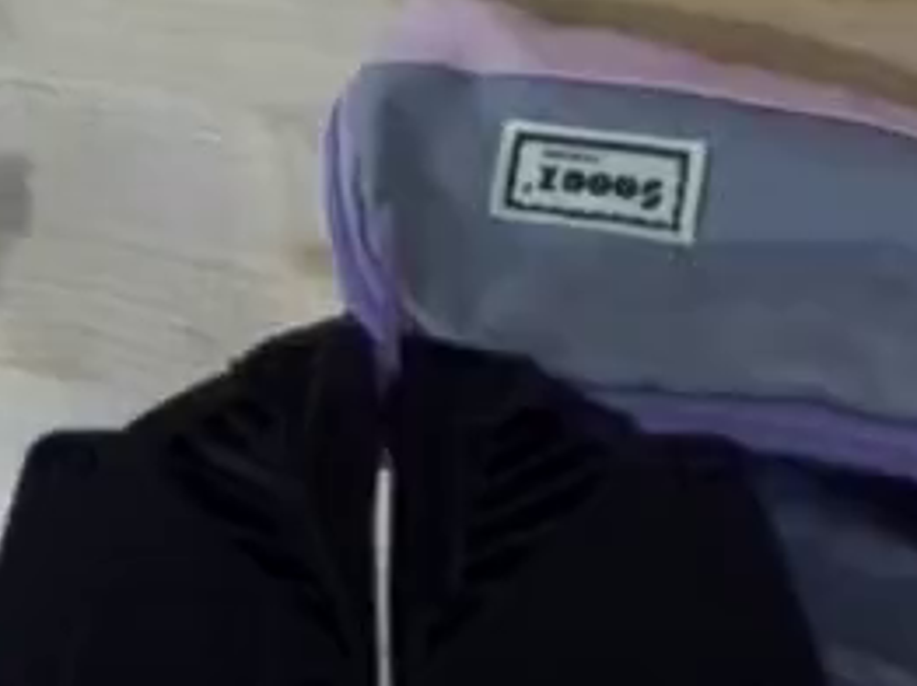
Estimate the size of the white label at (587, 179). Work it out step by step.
Real span: about 3.9 cm
Endpoints: (495, 168), (700, 194)
Span in the image = sqrt((700 - 495)^2 + (194 - 168)^2) = 207 px
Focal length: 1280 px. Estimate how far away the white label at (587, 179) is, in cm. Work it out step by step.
Depth = focal length * real span / span in the image = 1280 * 3.9 / 207 = 24.1 cm
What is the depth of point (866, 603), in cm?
24.8
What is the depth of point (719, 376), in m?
0.228
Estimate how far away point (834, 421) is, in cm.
22.4
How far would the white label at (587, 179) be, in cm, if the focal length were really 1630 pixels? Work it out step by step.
Depth = focal length * real span / span in the image = 1630 * 3.9 / 207 = 30.7 cm
